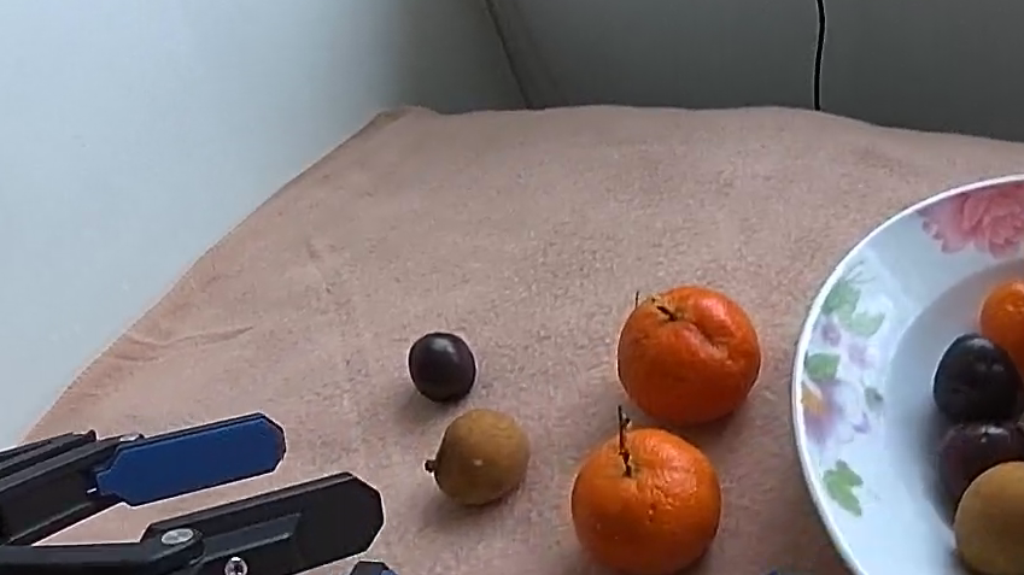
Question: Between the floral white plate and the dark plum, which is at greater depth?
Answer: the dark plum

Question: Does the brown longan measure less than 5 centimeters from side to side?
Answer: yes

